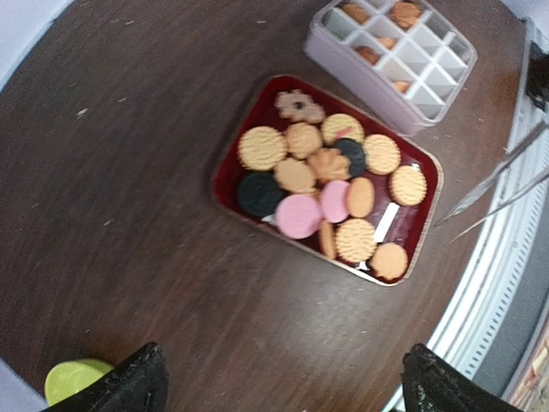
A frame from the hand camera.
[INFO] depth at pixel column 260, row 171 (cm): 29.2
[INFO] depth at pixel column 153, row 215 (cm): 28.6
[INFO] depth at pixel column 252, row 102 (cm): 30.9
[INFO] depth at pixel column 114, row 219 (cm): 27.9
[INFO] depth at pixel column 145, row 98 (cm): 29.1
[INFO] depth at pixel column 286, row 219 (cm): 28.4
